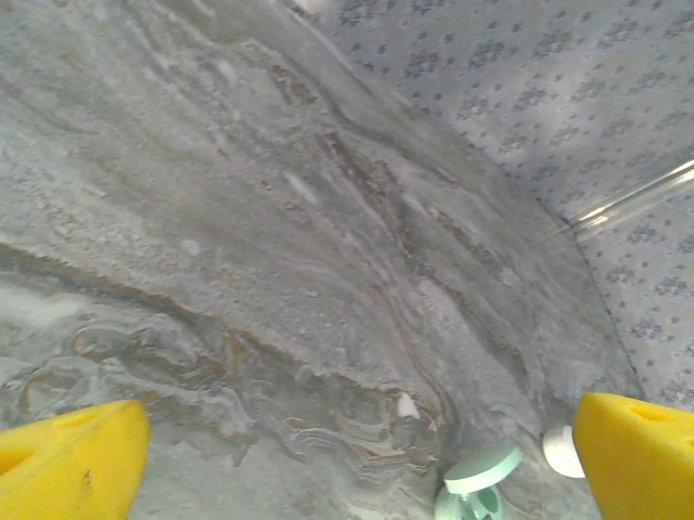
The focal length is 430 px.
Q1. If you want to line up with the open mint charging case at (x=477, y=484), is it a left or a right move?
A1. right

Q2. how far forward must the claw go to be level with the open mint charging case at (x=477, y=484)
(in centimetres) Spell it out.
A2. ten centimetres

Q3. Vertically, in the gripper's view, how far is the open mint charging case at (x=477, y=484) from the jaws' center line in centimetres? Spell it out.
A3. down by fifteen centimetres

